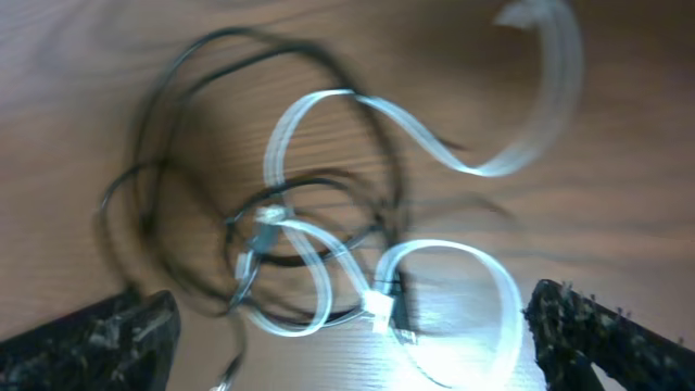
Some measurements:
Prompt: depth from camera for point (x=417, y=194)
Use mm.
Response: approx. 229 mm

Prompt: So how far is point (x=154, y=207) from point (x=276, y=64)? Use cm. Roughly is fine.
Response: approx. 17 cm

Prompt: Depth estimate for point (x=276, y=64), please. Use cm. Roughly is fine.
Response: approx. 26 cm

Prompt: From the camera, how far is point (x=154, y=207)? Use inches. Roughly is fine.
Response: approx. 12 in

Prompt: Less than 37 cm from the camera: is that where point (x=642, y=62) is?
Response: yes

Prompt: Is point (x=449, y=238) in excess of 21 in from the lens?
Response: no

